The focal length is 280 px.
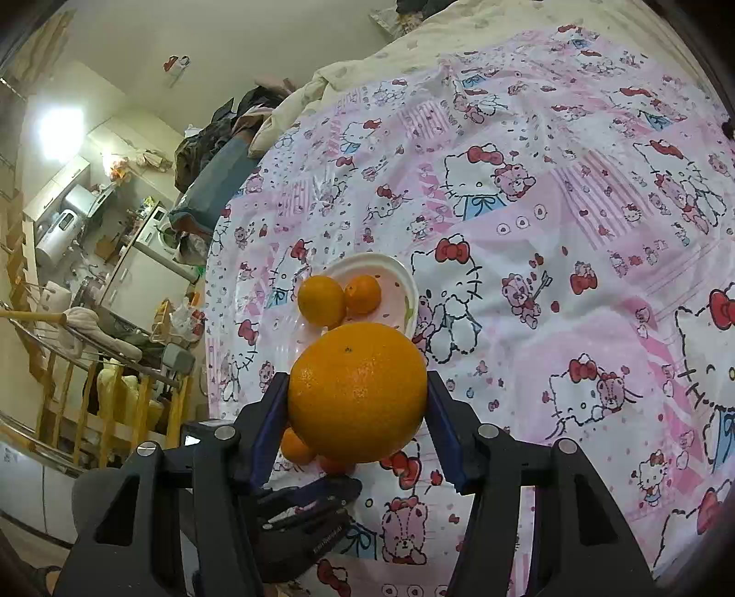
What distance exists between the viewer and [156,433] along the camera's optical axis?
1222 millimetres

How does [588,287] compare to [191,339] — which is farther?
[191,339]

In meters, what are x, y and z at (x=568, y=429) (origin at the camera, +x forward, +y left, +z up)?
(0.142, -0.147, -0.085)

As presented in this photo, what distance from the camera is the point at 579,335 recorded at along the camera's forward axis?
17.3 cm

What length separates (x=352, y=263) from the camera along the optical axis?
36.1 cm

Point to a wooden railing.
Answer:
(106, 413)

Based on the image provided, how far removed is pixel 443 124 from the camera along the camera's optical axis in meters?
0.381

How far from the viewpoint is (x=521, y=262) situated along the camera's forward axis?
225 millimetres

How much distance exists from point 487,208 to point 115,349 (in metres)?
1.562

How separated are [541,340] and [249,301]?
42.5 cm

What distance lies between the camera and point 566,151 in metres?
0.212

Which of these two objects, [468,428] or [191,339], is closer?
[468,428]

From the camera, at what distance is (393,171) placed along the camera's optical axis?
0.393m

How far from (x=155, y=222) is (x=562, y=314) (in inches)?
122.50

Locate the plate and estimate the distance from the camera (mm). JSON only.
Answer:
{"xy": [404, 280], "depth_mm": 295}

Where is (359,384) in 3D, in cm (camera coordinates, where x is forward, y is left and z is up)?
(9.8, -0.1, -2.8)

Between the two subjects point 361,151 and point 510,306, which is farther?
point 361,151

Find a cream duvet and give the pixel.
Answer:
(413, 50)

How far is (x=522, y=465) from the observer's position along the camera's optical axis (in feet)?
0.201

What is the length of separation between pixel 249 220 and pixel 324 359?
0.563 m
